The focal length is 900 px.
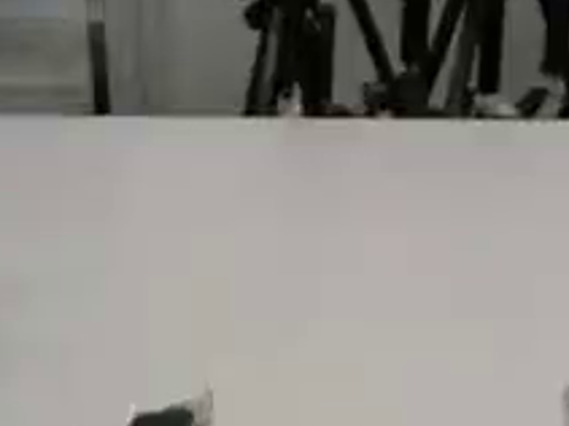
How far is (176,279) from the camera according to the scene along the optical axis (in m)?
0.43

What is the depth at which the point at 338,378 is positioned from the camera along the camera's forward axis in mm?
347

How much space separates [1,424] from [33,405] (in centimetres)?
1.4

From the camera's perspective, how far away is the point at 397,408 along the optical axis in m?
0.33

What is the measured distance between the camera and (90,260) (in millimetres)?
456

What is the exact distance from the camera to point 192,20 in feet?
5.09

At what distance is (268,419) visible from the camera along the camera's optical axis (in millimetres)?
324

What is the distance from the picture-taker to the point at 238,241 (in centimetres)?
47.8

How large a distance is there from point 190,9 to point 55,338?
48.38 inches

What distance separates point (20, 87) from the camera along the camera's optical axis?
1050 mm

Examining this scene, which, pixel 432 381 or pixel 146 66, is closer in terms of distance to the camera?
pixel 432 381

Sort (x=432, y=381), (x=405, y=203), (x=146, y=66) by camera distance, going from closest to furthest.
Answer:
(x=432, y=381)
(x=405, y=203)
(x=146, y=66)

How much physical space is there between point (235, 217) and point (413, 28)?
0.75 metres

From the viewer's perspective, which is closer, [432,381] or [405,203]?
[432,381]

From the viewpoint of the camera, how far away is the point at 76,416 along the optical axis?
0.33 m

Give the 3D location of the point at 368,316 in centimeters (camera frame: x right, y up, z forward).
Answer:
(3.8, -4.6, 39.6)

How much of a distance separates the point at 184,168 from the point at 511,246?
0.738 ft

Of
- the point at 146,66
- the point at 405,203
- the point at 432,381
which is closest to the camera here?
the point at 432,381

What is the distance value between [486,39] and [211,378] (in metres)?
0.98

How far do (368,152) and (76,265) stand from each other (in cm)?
24.4

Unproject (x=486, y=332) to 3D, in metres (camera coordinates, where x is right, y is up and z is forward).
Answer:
(0.088, -0.052, 0.381)

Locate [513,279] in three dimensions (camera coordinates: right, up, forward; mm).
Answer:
(113, -33, 431)
